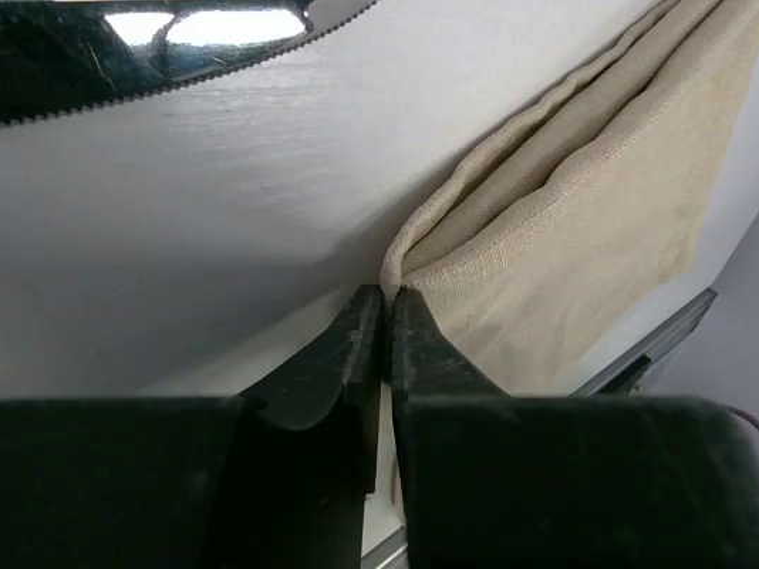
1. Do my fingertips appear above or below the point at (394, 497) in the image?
In the image, the fingertips are above the point at (394, 497).
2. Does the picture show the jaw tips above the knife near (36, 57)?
No.
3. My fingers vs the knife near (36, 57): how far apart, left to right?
Lining my fingers up with the knife near (36, 57) takes a sideways move of 4.5 centimetres left.
